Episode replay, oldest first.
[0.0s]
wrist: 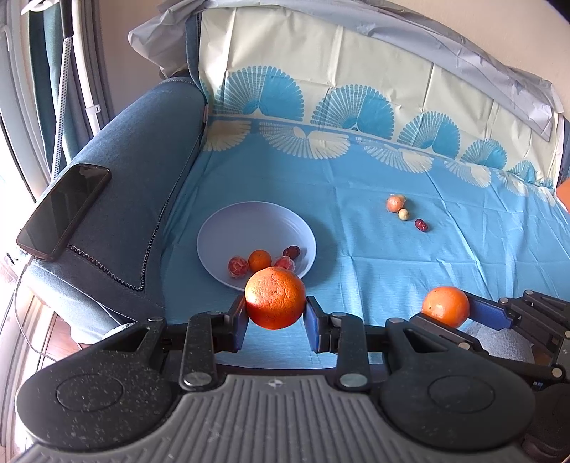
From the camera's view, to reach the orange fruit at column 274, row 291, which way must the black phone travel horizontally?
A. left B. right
B.
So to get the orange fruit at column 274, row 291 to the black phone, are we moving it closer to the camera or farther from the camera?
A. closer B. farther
B.
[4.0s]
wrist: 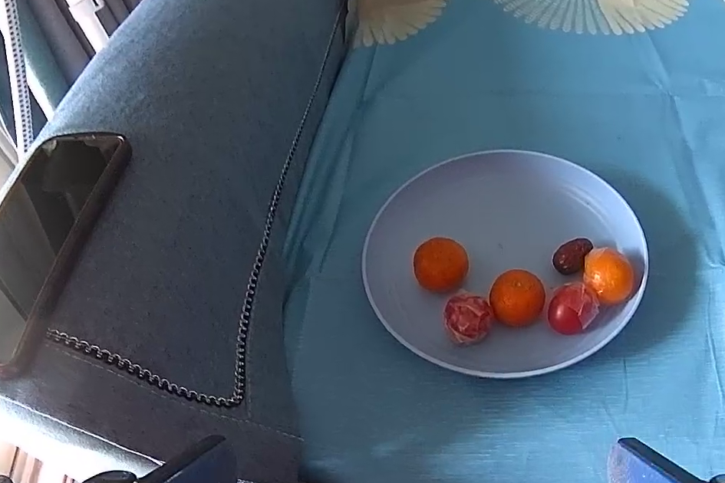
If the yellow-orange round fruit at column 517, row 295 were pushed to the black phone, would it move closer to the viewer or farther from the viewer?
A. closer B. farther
A.
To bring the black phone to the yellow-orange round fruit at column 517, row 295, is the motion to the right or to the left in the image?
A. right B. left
A.
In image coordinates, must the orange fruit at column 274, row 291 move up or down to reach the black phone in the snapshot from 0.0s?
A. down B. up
B.
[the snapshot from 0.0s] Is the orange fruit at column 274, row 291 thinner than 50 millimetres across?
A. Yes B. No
A.
